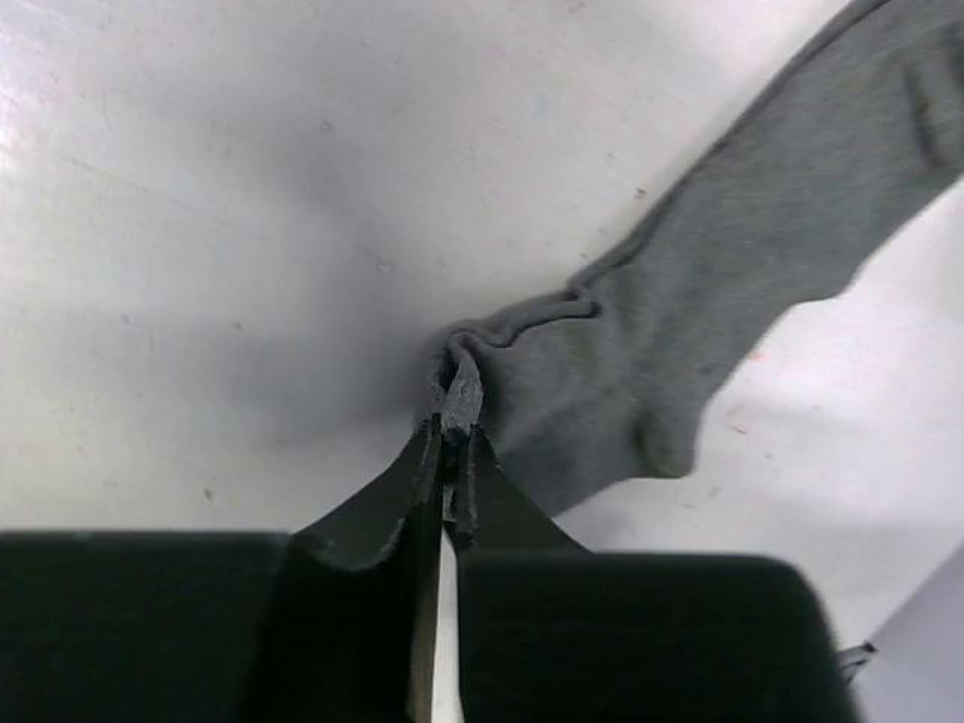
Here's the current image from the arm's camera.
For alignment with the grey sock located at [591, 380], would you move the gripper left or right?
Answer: right
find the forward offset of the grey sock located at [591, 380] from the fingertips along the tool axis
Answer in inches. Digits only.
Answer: 1.3
